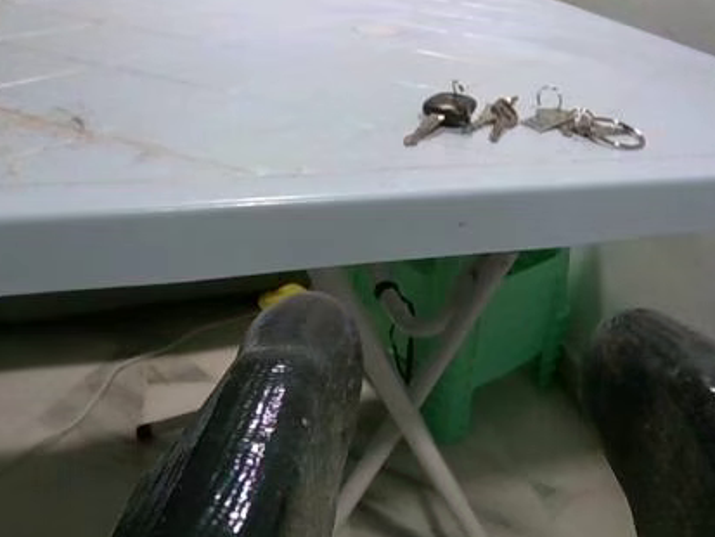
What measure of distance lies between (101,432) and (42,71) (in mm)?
800

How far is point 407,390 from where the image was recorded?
764mm

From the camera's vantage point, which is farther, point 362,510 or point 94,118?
point 362,510

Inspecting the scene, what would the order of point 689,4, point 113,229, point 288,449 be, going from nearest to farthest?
1. point 288,449
2. point 113,229
3. point 689,4

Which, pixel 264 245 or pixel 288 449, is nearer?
pixel 288 449

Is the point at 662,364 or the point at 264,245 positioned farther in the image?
the point at 264,245

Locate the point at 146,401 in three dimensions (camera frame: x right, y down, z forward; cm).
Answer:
(-35.8, 22.7, 123.7)

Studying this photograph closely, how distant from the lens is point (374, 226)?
0.358m

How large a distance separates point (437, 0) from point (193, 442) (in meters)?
0.914

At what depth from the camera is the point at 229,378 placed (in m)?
0.076

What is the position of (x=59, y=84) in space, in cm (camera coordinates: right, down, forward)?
(-19.5, -12.2, 48.3)

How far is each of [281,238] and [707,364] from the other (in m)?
0.282

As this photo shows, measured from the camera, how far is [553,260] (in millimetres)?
1176

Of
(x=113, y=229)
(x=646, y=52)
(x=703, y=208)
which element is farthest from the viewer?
(x=646, y=52)

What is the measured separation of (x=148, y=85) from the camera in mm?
493

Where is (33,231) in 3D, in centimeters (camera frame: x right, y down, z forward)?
(-13.8, -1.6, 31.6)

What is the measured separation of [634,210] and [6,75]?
0.417m

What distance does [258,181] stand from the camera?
36.5cm

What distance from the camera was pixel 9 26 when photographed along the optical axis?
613 millimetres

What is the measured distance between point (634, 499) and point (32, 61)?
0.544m

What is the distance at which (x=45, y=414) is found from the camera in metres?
1.201

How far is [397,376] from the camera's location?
0.705m

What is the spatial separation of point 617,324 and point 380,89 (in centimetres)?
45.5
